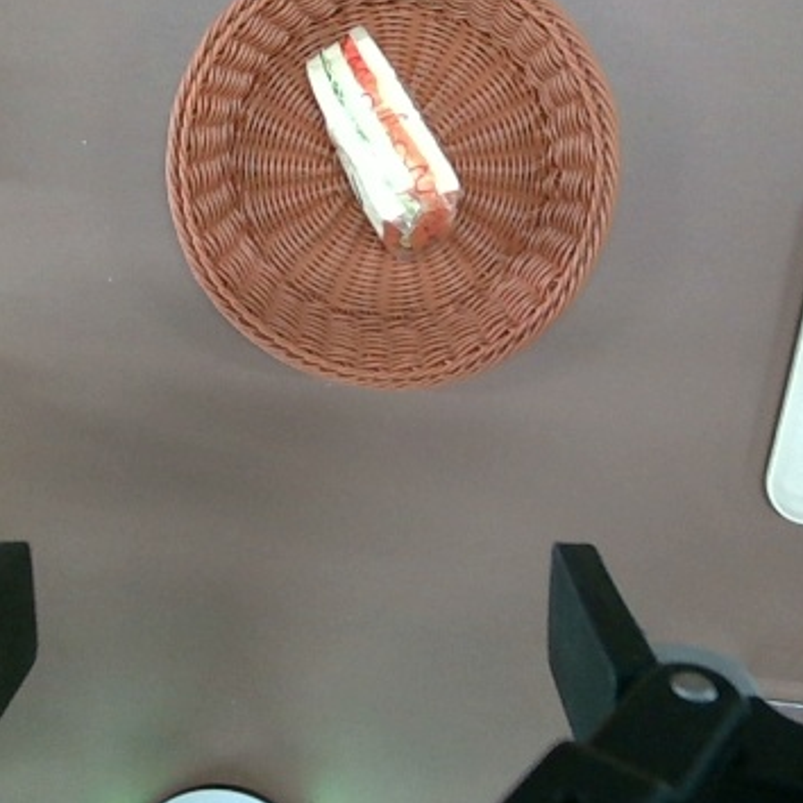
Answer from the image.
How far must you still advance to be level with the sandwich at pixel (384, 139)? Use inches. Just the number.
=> 14.7
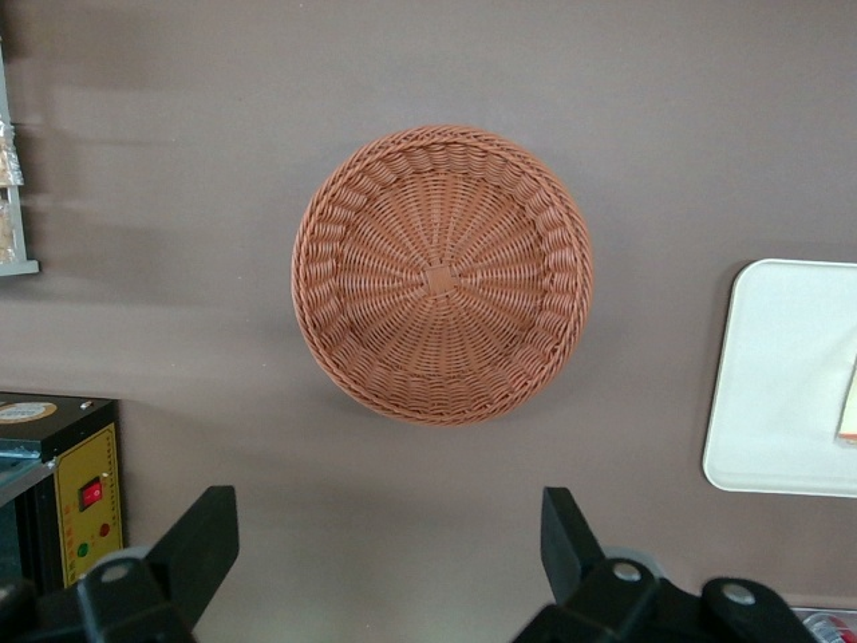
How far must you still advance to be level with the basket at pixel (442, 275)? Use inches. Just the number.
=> 15.6
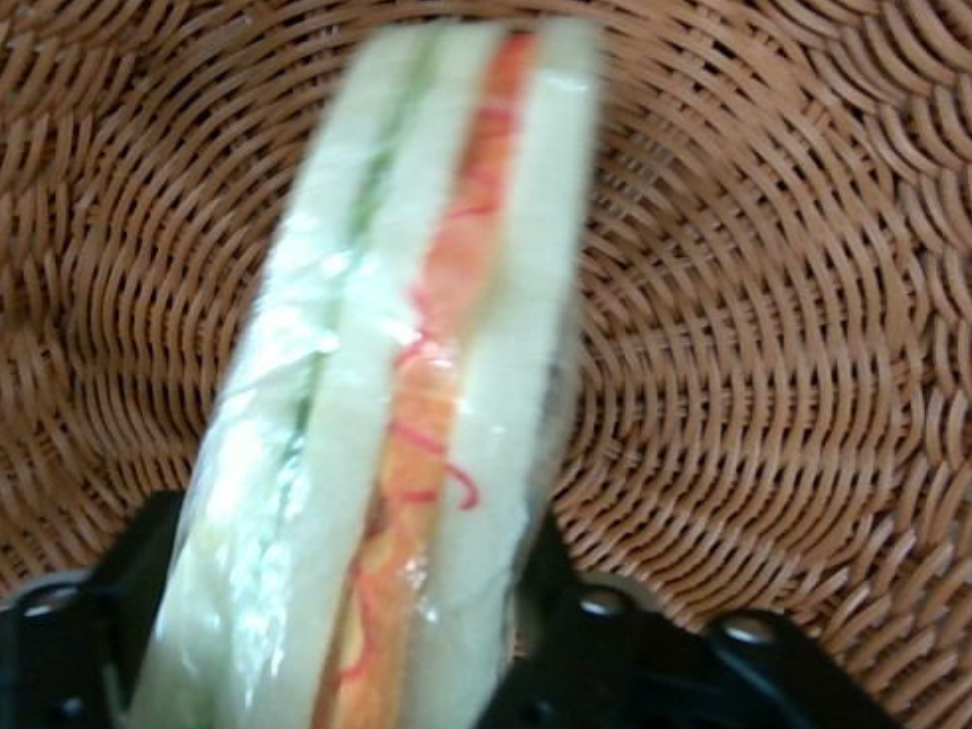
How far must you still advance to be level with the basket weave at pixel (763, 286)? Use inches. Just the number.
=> 0.8
